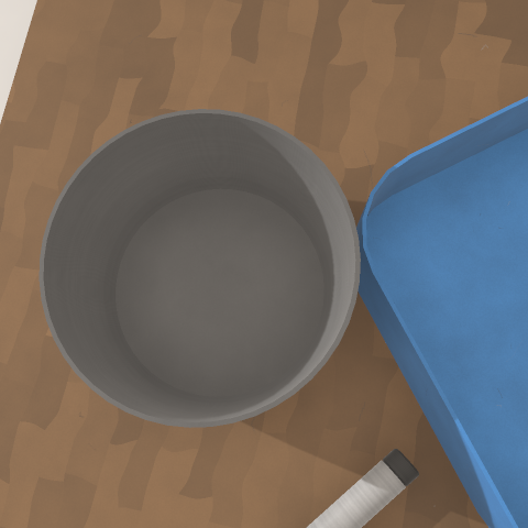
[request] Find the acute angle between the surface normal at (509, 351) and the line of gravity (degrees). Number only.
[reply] 0
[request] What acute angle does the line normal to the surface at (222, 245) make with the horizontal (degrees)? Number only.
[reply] 90
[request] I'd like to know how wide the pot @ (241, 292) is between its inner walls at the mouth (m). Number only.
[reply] 0.138
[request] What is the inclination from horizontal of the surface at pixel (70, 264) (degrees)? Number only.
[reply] 87
